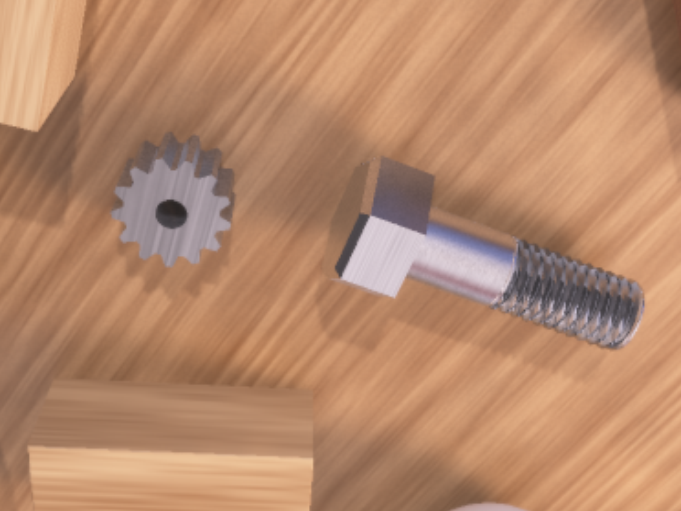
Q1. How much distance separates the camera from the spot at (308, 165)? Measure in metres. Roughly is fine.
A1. I'd say 0.26 m.

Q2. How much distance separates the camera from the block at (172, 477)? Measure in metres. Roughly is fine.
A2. I'd say 0.26 m.

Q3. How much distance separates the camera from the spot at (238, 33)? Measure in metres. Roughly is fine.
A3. I'd say 0.24 m.

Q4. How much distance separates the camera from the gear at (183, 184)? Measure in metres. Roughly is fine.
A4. I'd say 0.24 m.

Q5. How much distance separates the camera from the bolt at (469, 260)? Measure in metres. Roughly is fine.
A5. I'd say 0.24 m.

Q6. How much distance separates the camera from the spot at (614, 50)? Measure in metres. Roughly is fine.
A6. I'd say 0.25 m.

